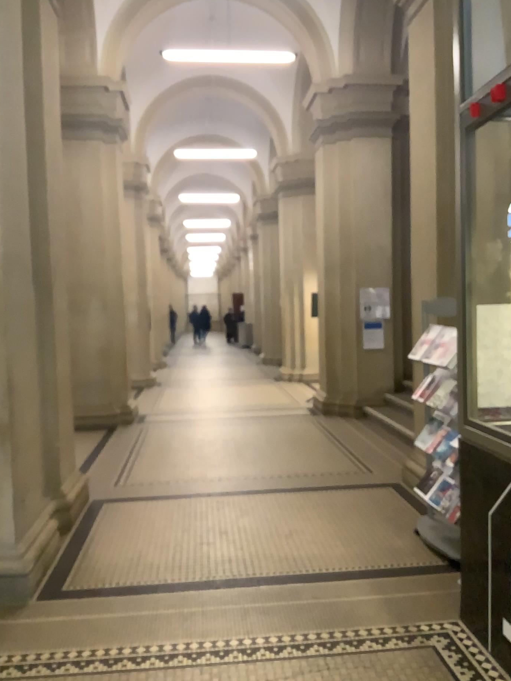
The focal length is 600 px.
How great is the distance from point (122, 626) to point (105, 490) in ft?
6.87

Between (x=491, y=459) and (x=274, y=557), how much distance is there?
5.32 feet

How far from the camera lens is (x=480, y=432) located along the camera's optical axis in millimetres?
2773

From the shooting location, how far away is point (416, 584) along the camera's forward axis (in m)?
3.34

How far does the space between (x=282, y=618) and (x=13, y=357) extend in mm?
2021

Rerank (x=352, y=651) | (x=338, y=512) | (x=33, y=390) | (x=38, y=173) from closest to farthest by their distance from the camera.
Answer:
1. (x=352, y=651)
2. (x=33, y=390)
3. (x=38, y=173)
4. (x=338, y=512)

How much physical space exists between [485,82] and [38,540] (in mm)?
3919

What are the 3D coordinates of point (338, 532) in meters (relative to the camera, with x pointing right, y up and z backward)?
(0.57, -1.31, -4.10)

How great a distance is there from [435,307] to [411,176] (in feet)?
4.43

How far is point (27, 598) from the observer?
325cm

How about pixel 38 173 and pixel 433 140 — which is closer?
pixel 38 173

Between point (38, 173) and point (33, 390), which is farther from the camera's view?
point (38, 173)

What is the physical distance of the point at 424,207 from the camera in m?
4.77

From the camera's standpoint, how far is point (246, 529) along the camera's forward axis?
4.19m

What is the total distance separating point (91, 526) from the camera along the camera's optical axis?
429cm

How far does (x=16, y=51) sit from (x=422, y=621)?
161 inches

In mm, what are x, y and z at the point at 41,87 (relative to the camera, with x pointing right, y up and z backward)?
(-1558, 1839, -4325)

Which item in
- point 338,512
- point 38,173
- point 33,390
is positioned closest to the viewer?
point 33,390

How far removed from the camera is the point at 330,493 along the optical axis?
16.0 ft

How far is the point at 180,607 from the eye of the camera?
316 cm

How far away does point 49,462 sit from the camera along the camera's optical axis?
4.37 m

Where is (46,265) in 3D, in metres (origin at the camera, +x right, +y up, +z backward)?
(-1.48, 0.53, -4.25)
